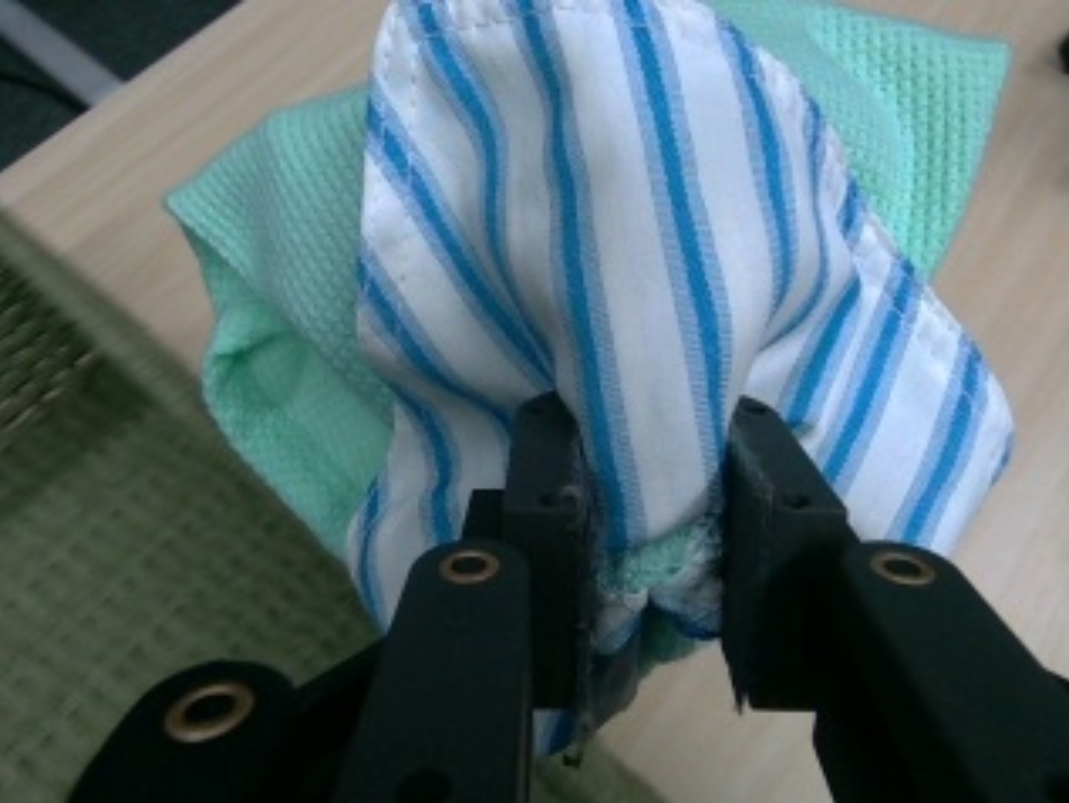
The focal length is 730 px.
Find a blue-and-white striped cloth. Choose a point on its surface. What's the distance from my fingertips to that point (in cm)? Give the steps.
Where the fingertips would meet: pixel (639, 453), depth ≈ 11.4 cm
Blue-and-white striped cloth: pixel (632, 258), depth ≈ 8.7 cm
Ahead = object depth − fingertip depth = 8.7 − 11.4 = -2.7 cm
Right of the fingertips ≈ -0.3 cm
Down from the fingertips ≈ -2.5 cm
Total distance = √(ahead² + right² + down²) = √((-2.7)² + (-0.3)² + (-2.5)²) = 3.7 cm
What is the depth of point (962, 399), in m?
0.119
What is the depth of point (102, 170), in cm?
37.6
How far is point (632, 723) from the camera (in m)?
0.273
